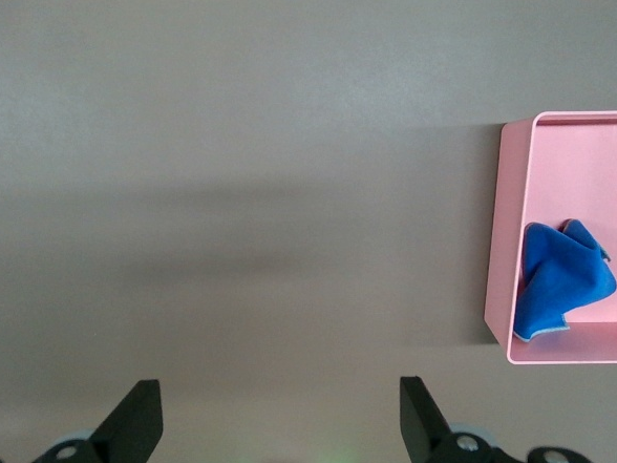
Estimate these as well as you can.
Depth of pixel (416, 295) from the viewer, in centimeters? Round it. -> 62
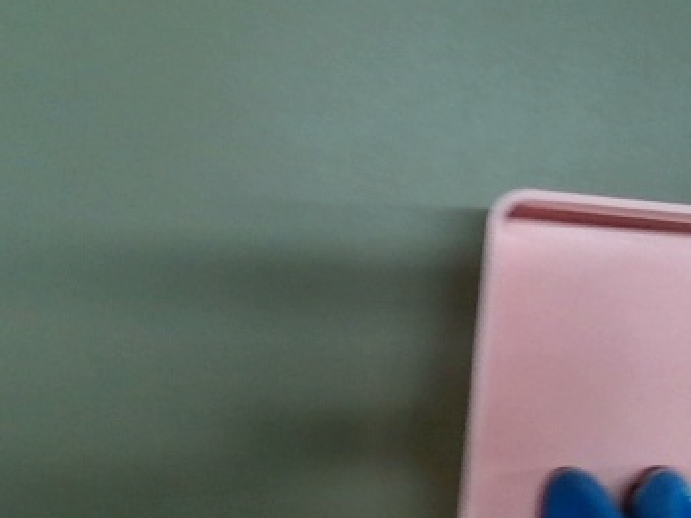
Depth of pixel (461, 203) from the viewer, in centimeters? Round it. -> 41
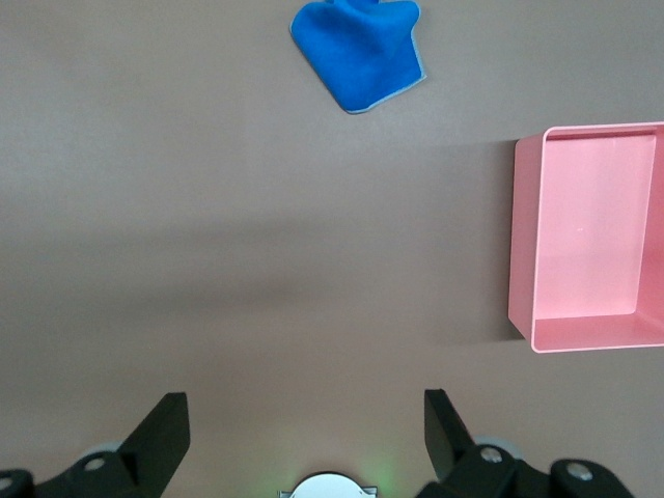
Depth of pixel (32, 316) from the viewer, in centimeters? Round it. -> 68
